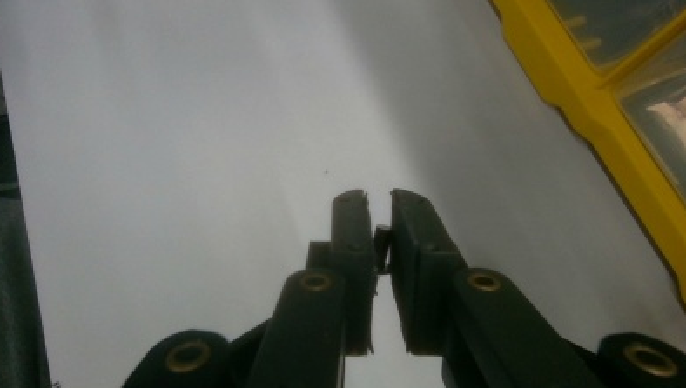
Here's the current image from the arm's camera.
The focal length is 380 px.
Q1. distance camera the point at (423,225)
(Unit: centimeters)
A1. 8.4 centimeters

Q2. Please report how much more distance separates the camera from the point at (23,270) than from the point at (356,277). (Unit: centimeters)
A2. 16.2 centimeters

Q3. What depth does the camera see the point at (627,180) at, in centimeters?
A3. 18.3 centimeters

Q4. Find the real distance, not the image one, between the point at (23,270) and the point at (356,277). (Unit: centimeters)
A4. 26.4 centimeters

Q5. Distance of the point at (631,117) from camera < 30 centimeters?
A5. Yes

Q6. Distance between the point at (188,202) and the point at (166,275) please
(Unit: centimeters)
A6. 3.5 centimeters

Q7. Give me the depth of the point at (188,202). (Unit: centimeters)
A7. 18.2 centimeters

